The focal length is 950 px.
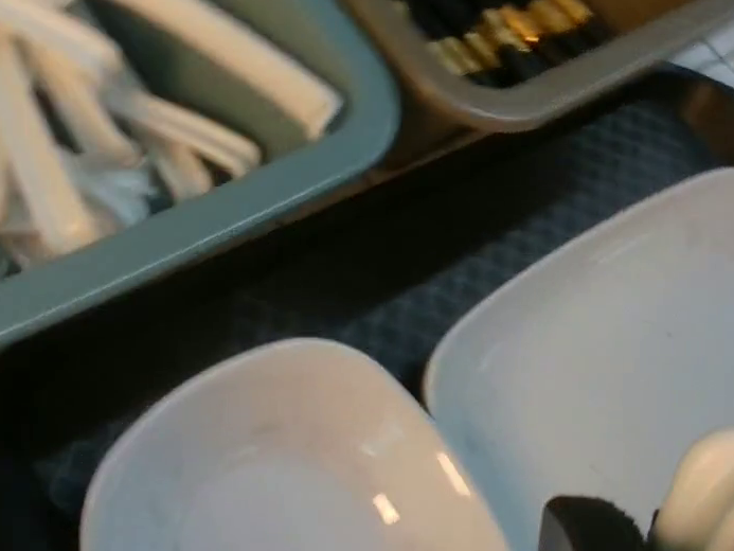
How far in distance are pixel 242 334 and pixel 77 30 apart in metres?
0.117

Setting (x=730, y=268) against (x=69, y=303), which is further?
(x=730, y=268)

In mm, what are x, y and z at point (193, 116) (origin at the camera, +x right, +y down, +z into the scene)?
(-57, -52, 313)

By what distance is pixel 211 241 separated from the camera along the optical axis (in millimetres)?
250

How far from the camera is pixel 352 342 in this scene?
1.193ft

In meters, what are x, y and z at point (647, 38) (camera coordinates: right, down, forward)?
(0.102, -0.087, 0.371)

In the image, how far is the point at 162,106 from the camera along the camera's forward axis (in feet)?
1.022

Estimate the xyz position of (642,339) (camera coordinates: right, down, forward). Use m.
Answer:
(0.120, 0.028, 0.433)

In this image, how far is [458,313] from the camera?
1.289 feet

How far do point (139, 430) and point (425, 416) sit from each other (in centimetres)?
10.1

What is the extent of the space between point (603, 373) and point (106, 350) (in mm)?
213

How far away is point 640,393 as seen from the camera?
419mm

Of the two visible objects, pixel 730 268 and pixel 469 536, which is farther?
pixel 730 268

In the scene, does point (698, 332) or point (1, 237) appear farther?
point (698, 332)

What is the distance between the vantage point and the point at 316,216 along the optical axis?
1.207 ft

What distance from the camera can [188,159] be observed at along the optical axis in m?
0.315

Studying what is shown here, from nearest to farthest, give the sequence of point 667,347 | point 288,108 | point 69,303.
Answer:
point 69,303
point 288,108
point 667,347

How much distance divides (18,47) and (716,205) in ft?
1.045

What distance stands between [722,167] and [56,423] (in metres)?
0.321

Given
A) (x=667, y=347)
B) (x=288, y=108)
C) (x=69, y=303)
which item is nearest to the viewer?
(x=69, y=303)

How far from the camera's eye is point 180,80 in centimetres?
33.6

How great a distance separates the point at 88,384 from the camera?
306 mm

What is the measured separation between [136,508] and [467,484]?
0.111 meters
